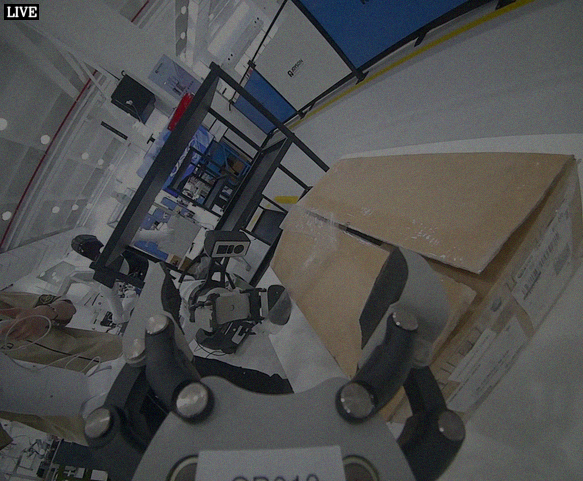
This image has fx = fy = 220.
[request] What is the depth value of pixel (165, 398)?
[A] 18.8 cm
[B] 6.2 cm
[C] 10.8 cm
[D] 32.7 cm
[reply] B
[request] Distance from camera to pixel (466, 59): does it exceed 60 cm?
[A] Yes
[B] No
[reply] A
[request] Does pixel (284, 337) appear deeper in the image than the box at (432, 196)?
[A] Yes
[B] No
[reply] A
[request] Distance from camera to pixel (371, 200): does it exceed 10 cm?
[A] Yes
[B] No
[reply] A
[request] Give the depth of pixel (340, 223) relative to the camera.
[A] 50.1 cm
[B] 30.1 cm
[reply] B
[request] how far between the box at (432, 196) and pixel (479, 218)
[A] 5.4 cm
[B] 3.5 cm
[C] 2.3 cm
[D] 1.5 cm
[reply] A
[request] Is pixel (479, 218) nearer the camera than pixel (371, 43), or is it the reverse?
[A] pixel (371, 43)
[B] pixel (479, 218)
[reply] B
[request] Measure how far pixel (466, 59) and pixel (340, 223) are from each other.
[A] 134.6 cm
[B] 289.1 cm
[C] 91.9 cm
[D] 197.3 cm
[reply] D
